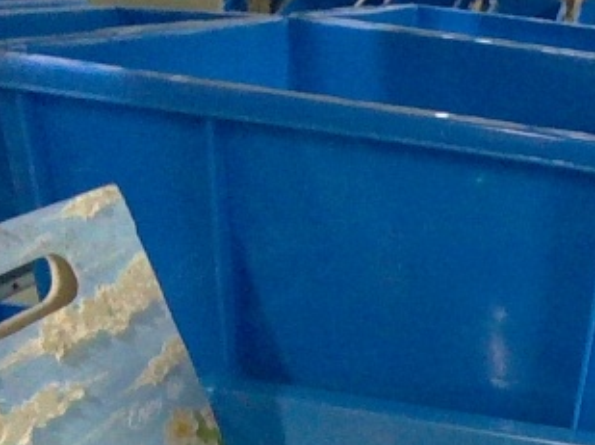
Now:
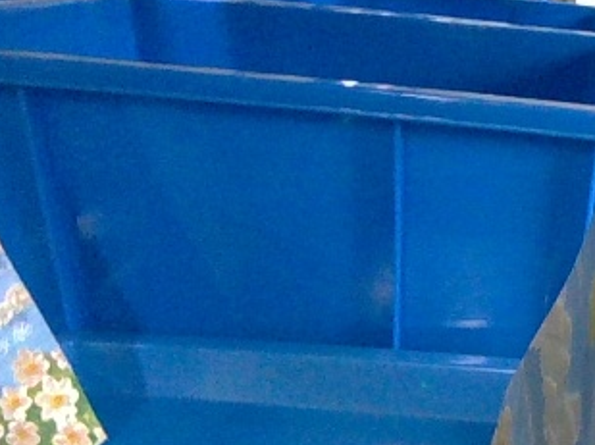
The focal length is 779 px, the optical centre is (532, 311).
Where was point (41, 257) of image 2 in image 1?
[192, 297]
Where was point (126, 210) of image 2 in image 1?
[289, 254]
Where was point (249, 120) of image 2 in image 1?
[438, 164]
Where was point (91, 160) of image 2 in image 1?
[259, 198]
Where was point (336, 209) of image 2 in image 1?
[522, 268]
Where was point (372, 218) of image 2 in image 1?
[563, 281]
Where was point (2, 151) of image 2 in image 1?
[166, 182]
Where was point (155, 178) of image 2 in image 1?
[325, 221]
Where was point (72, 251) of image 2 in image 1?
[225, 293]
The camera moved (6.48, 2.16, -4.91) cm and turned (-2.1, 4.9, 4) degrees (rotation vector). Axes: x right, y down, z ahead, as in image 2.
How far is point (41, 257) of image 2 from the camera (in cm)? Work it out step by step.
Same point in image 1: (192, 297)
Lens distortion: too large to triangulate
Depth by eye ≈ 41.9 cm
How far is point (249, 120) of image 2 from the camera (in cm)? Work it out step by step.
Same point in image 1: (438, 164)
Lens distortion: small
Without the rotation = (438, 164) rotated by (2.1, -4.9, -4) degrees = (357, 141)
Shift in x = 357 - 249 = 108 px
Pixels from centre = 357 - 532 = -175 px
Depth = (focal length × move right - pixels from centre × move ahead) / shift = (779 × 6.48 - (-175) × (-4.91)) / 108 = (5047.92 - 859.25) / 108 = 4188.67 / 108 = 38.8 cm
